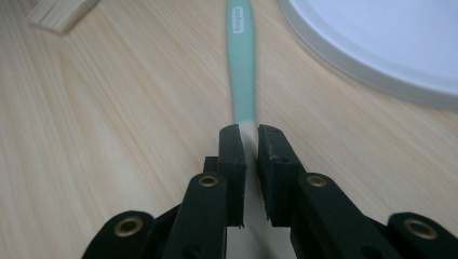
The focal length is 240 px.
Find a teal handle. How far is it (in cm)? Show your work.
Pixel: (239, 16)
Edges: (228, 61), (254, 61)
Span in the image = 254 − 228 = 26 px
Physical span ≈ 1.5 cm
Distance from the camera = focal length × physical span / span in the image = 240 × 1.5 / 26 = 13.8 cm
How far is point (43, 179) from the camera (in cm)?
11.8
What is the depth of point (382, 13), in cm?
14.3
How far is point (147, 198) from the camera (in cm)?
11.2
